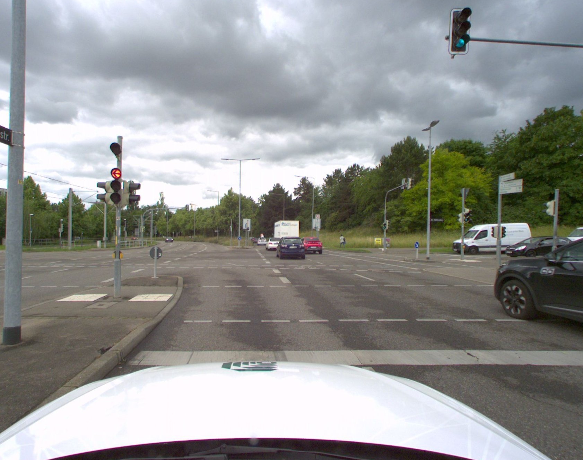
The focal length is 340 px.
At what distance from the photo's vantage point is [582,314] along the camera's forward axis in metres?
5.57

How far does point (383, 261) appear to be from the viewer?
20909mm

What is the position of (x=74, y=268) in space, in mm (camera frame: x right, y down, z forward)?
(-10894, 1885, 15403)

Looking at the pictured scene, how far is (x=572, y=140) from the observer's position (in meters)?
47.2

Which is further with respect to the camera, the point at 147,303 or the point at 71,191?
the point at 71,191

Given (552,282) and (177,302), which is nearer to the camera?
(552,282)

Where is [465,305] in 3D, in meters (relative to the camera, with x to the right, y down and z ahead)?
(3.60, 1.59, 7.72)

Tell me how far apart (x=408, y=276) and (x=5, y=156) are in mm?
12231

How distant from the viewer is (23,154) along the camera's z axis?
3927 millimetres

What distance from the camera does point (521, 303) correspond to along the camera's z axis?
6.63 metres

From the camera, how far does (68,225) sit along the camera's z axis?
204 ft

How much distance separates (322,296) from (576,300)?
4527 millimetres

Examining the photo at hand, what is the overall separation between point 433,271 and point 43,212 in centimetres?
5930

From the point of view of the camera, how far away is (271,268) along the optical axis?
1554 centimetres

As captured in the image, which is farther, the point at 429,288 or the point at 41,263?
the point at 41,263

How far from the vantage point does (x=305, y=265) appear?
58.2 feet

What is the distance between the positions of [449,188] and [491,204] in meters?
6.25

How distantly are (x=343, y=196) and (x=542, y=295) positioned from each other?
220 feet

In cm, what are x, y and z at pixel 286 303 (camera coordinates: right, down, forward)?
(-17, 163, 754)

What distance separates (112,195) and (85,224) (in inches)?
2737

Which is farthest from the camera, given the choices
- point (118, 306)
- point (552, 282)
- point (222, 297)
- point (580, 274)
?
point (222, 297)

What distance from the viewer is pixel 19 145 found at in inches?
153

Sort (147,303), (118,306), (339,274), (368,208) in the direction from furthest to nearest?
(368,208) → (339,274) → (147,303) → (118,306)
